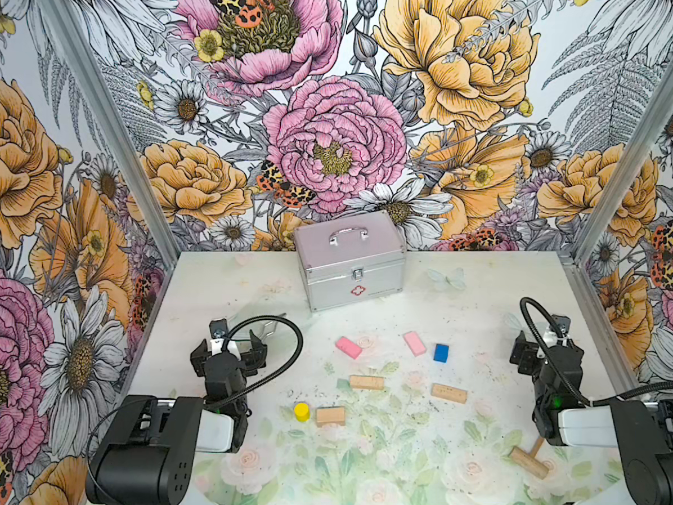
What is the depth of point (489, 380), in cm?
98.9
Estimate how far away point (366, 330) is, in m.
1.073
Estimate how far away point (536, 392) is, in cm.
79.3
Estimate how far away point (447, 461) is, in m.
0.866
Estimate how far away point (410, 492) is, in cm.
82.8
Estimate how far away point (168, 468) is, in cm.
46.0
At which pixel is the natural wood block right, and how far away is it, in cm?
(458, 394), 94.7 cm
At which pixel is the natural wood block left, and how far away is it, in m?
(357, 381), 0.967 m
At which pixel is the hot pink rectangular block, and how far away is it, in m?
(345, 345), 1.031 m
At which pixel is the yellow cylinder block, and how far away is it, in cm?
(301, 412), 90.5 cm
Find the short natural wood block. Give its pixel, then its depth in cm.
(333, 415), 90.2 cm
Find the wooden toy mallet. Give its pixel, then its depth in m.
(527, 461), 0.843 m
